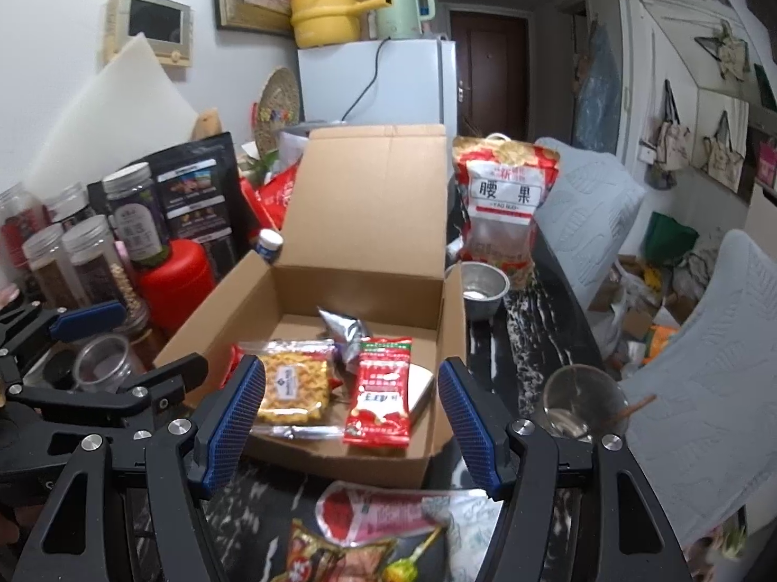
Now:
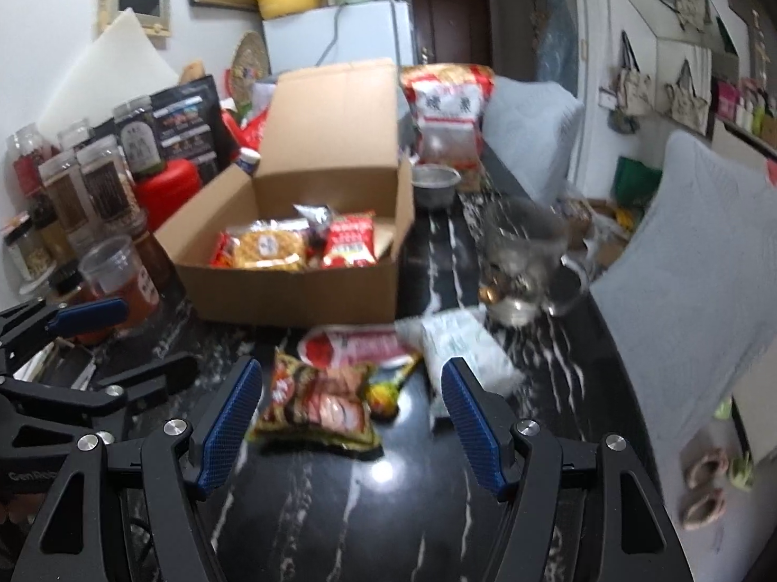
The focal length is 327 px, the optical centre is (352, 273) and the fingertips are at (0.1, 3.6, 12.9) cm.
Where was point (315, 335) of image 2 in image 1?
[334, 492]
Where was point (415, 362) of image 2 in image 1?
[436, 534]
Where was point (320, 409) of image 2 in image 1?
out of view
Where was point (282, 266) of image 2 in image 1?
[301, 417]
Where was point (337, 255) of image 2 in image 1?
[366, 407]
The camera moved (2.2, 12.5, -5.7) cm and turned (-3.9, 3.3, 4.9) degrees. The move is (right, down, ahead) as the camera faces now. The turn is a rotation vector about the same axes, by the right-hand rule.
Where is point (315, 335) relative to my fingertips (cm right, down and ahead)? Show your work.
Match in image 1: (334, 492)
Lens distortion: too large to triangulate
Depth ≈ 32.4 cm
Right of the camera ≈ -3.7 cm
Down from the camera ≈ 6.3 cm
Offset = (right, down, depth) − fingertips = (-3.7, 6.3, 32.4) − (0.1, 3.6, 12.9) = (-3.8, 2.7, 19.5) cm
Between the fingers? no
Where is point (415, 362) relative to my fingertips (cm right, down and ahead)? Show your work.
Match in image 1: (436, 534)
Lens distortion: too large to triangulate
Depth ≈ 28.4 cm
Right of the camera ≈ 5.7 cm
Down from the camera ≈ 8.0 cm
Offset = (right, down, depth) − fingertips = (5.7, 8.0, 28.4) − (0.1, 3.6, 12.9) = (5.6, 4.4, 15.5) cm
Between the fingers? no
